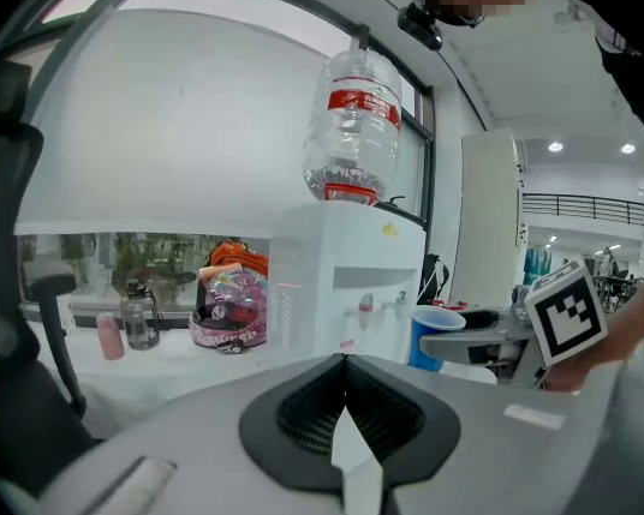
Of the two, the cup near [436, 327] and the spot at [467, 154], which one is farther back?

The spot at [467, 154]

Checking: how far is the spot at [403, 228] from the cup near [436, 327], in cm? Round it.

21 cm

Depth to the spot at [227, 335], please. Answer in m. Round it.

0.50 m

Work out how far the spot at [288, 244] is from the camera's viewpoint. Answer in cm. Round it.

35 cm

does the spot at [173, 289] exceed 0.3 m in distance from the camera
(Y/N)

Y

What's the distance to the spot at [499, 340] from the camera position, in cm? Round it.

11 cm

